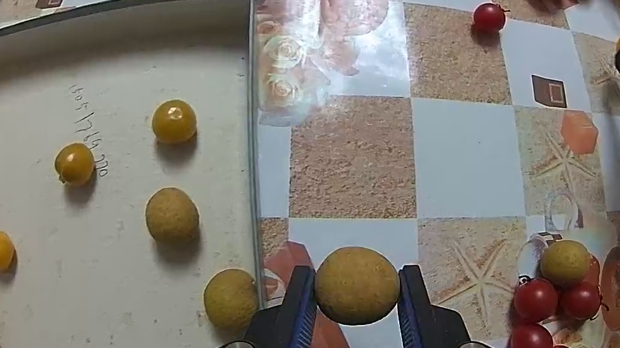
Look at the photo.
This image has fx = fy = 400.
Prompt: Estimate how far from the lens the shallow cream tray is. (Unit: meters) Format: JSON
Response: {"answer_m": 0.185}

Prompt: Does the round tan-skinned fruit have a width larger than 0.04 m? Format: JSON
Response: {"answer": false}

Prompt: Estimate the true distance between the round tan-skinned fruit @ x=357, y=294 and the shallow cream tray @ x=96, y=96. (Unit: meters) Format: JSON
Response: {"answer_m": 0.183}

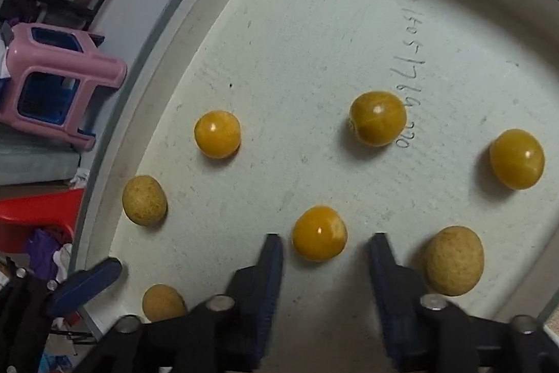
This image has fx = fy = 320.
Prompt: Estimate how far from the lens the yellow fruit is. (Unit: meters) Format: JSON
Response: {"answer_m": 0.121}

